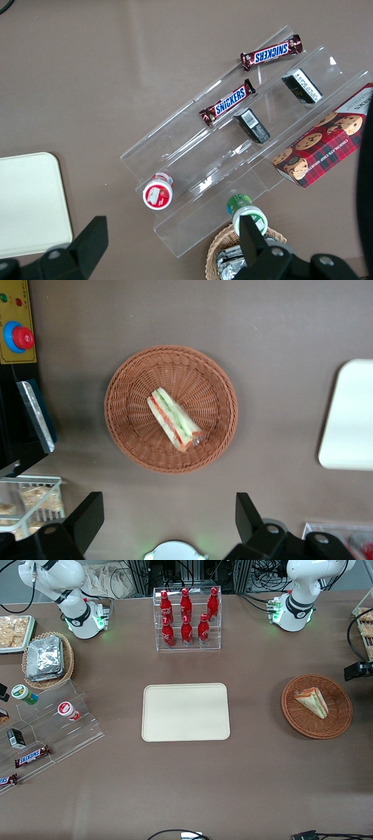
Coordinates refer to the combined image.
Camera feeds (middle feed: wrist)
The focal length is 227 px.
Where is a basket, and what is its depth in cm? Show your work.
Pixel: (125, 438)
Edges: (104, 409), (237, 409)
Size in pixels = 237 − 104 = 133 px
Actual size ≈ 29.0 cm
Depth = focal length × actual size ÷ size in pixels = 227 × 29.0 ÷ 133 = 49.5 cm
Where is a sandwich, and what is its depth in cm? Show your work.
Pixel: (175, 422)
Edges: (162, 428), (183, 410)
Size in pixels = √((183 − 162)² + (428 − 410)²) = 28 px
Actual size ≈ 5.7 cm
Depth = focal length × actual size ÷ size in pixels = 227 × 5.7 ÷ 28 = 46.2 cm
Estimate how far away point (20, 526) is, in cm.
53.0
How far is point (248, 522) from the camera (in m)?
0.115
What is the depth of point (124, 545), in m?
0.702
